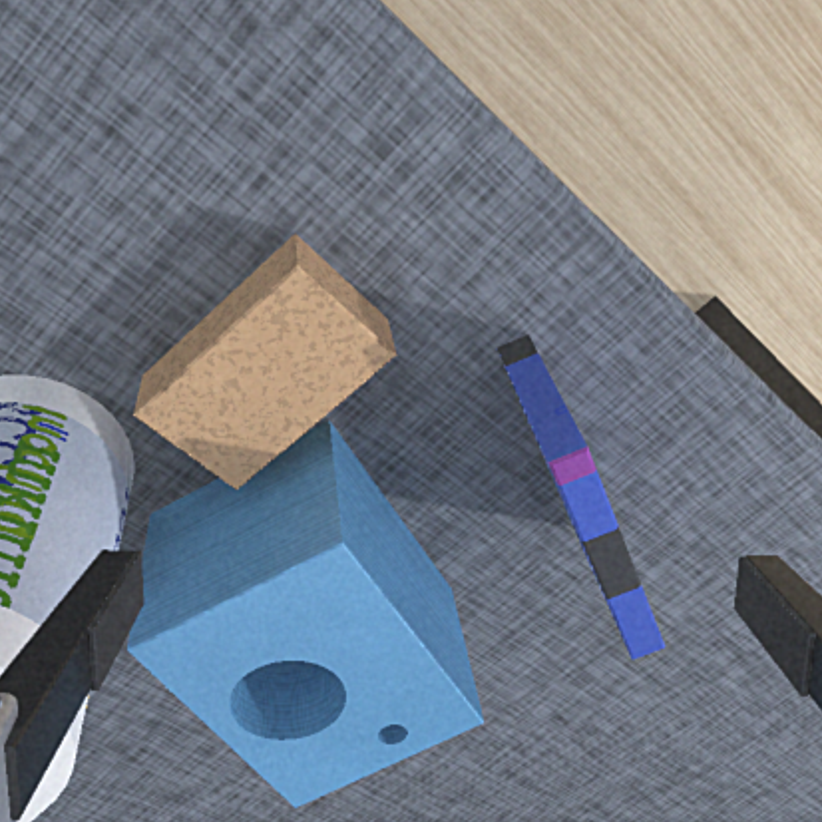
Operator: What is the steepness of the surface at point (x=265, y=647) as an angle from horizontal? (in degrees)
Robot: 0°
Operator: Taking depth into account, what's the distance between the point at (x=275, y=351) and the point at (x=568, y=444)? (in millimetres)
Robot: 83 mm
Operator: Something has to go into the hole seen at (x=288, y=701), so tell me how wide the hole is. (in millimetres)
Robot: 35 mm
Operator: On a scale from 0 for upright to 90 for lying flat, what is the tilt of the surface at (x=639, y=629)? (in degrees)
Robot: 90°
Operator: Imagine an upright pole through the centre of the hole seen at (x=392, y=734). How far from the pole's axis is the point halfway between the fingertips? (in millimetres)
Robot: 130 mm
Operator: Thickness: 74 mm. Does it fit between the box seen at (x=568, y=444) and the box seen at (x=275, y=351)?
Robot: No
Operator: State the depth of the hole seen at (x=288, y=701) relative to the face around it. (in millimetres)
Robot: 26 mm
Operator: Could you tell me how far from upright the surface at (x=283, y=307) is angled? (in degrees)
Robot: 90°
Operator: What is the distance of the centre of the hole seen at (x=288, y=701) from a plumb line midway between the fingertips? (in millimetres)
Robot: 115 mm
